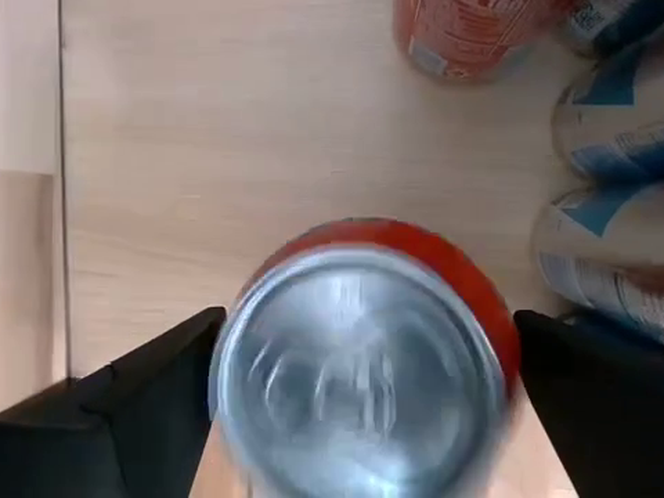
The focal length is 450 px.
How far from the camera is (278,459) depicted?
81 mm

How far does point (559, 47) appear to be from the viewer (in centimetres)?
19.7

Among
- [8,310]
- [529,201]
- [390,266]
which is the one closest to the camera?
[390,266]

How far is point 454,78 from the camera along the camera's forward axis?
0.191m

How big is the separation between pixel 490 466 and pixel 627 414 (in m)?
0.024

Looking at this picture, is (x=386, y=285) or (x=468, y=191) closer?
(x=386, y=285)

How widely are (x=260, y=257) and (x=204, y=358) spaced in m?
0.131

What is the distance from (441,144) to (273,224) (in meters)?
0.088

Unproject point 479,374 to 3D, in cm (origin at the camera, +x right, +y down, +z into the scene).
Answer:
(2.5, 2.1, 7.5)

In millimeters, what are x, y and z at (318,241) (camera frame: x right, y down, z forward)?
(-2, -1, 80)

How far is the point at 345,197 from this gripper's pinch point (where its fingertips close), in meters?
0.112

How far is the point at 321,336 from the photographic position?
0.079m

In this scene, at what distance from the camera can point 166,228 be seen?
0.724 feet

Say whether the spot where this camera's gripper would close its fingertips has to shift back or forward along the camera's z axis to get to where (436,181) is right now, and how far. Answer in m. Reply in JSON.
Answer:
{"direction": "forward", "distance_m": 0.098}

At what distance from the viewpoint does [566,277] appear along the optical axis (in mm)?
170

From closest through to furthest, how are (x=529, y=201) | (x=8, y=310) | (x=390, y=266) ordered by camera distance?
(x=390, y=266) < (x=529, y=201) < (x=8, y=310)

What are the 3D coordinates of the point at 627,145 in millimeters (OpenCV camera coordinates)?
(98, -34, 145)

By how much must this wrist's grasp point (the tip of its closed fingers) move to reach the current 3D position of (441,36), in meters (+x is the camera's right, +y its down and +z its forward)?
(0.026, -0.093, 0.046)

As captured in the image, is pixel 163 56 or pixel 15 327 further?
pixel 15 327

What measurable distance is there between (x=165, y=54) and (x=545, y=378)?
8.36 inches

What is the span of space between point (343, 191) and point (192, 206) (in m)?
0.074

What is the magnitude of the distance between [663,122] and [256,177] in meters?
0.159

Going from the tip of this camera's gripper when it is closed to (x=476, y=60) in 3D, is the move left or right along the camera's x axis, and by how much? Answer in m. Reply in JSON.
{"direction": "right", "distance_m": 0.042}

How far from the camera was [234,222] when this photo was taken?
0.218 m

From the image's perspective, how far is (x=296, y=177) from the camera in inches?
8.40

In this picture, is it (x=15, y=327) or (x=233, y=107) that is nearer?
(x=233, y=107)

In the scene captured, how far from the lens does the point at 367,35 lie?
20.5 cm
